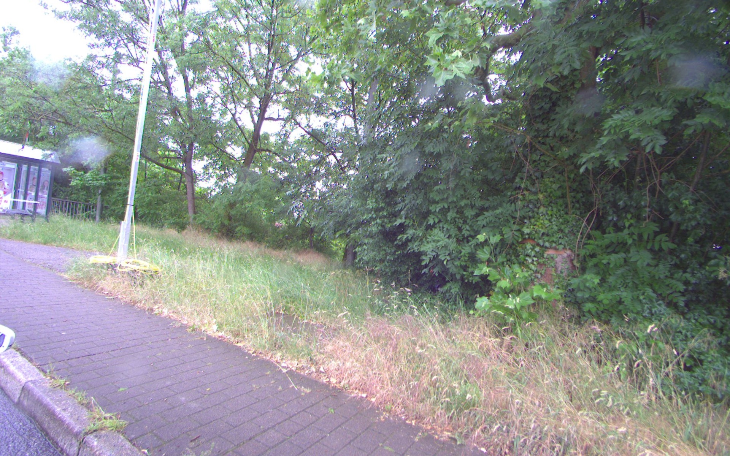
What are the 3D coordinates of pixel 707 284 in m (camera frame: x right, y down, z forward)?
(3.04, 0.39, 3.34)

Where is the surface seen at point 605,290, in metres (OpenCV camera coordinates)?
(2.43, 0.52, 3.82)

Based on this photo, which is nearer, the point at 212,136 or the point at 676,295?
the point at 676,295

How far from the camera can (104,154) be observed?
57.2ft

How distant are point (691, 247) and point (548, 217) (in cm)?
124

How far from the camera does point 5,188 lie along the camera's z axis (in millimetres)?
15055

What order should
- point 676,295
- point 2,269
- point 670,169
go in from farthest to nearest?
point 2,269 > point 670,169 > point 676,295

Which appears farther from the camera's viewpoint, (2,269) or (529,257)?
(2,269)

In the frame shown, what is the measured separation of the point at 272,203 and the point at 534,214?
1116cm

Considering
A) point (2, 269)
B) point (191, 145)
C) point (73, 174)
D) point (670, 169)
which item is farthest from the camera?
point (73, 174)

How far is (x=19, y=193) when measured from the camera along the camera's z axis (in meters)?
15.4

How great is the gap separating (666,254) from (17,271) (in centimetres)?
933

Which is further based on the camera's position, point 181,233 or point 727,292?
point 181,233

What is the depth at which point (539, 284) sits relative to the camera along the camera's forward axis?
4122 millimetres

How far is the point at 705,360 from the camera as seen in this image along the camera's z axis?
313 cm

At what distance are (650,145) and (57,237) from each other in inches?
522

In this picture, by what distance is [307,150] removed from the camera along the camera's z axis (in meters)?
12.6

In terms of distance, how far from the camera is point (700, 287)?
3513 mm

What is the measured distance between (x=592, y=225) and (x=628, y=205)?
61 centimetres

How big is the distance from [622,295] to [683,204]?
0.97 m

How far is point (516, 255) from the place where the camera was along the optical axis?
440 centimetres

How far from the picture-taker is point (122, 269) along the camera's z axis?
5451 mm

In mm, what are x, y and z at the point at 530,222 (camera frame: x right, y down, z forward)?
(1871, -171, 4282)
